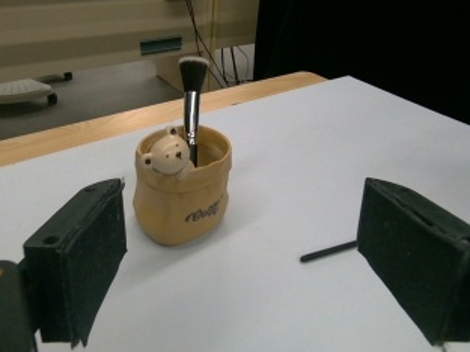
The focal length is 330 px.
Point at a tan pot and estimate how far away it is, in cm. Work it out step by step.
Pixel: (180, 205)
Edge pixels: (137, 182), (226, 188)
Apparent size = √((226 − 137)² + (188 − 182)²) = 89 px
Actual size ≈ 7.2 cm
Distance = focal length × actual size ÷ apparent size = 330 × 7.2 ÷ 89 = 26.7 cm
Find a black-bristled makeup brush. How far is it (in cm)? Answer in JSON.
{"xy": [193, 63], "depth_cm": 27.7}
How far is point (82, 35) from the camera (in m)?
1.295
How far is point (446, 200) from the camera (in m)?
0.349
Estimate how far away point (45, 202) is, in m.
0.316
